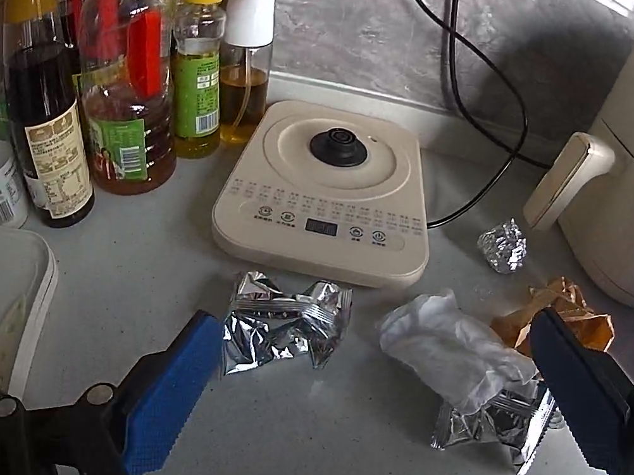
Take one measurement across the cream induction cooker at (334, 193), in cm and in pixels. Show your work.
Real span: about 16.9 cm
Endpoints: (232, 170), (425, 215)
Span in the image = sqrt((425 - 232)^2 + (215 - 170)^2) = 198 px
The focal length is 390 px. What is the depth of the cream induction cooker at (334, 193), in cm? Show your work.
Distance = focal length * real span / span in the image = 390 * 16.9 / 198 = 33.3 cm
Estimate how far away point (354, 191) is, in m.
0.33
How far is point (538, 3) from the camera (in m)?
0.36
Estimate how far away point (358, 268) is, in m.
0.27
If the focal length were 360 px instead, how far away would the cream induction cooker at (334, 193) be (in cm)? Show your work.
Distance = focal length * real span / span in the image = 360 * 16.9 / 198 = 30.7 cm
